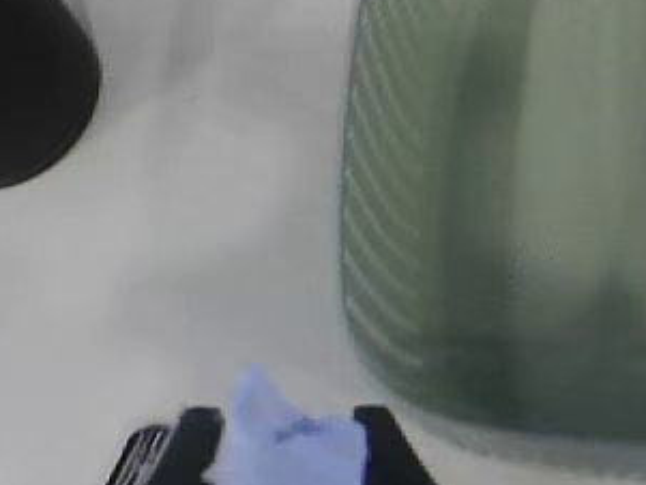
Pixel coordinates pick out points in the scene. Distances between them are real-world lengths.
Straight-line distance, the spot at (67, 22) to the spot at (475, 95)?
5.9 inches
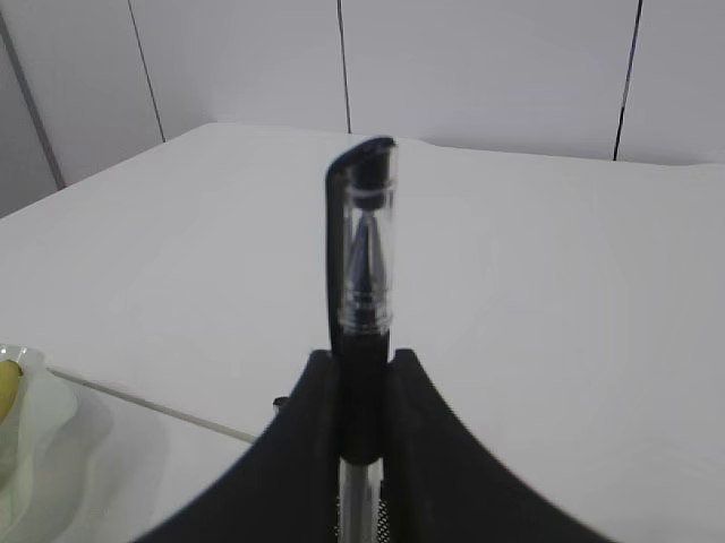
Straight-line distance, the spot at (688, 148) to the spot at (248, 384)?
24.8 inches
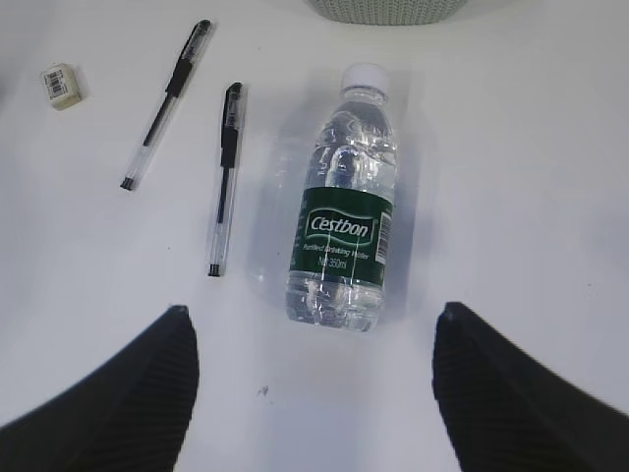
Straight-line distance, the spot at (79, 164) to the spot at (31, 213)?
2.1 inches
